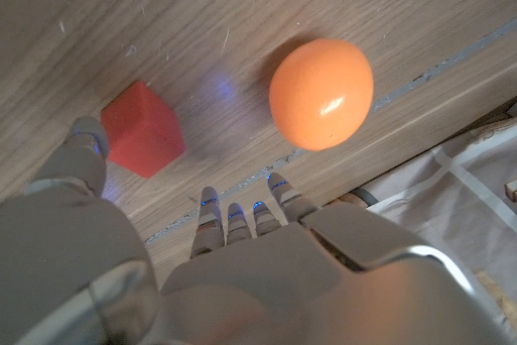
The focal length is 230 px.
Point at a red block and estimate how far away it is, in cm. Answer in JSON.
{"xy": [140, 124], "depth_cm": 13.8}
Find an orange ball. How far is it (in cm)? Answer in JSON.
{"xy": [321, 80], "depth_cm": 14.2}
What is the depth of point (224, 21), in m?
0.145
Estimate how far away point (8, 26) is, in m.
0.115
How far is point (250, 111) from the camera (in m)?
0.213
